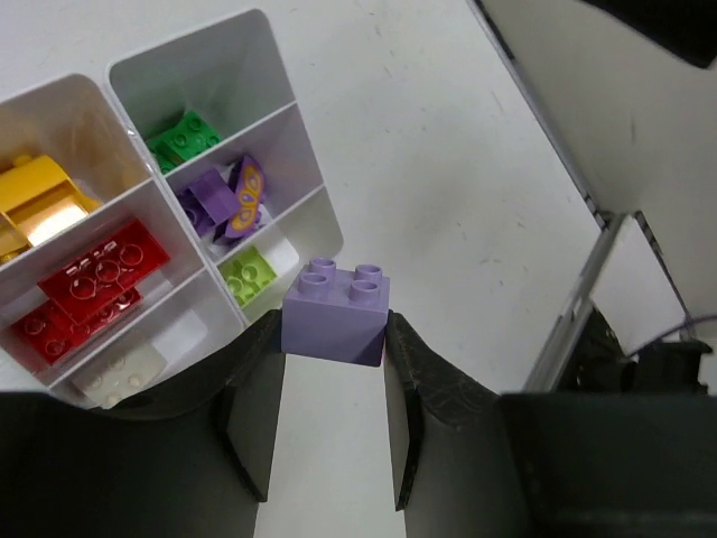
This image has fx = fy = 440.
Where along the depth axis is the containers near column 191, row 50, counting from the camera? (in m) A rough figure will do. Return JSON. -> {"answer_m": 0.22}
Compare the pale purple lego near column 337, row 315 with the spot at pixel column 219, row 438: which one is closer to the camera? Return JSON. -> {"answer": "spot at pixel column 219, row 438"}
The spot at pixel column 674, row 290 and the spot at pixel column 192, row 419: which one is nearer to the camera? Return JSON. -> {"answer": "spot at pixel column 192, row 419"}
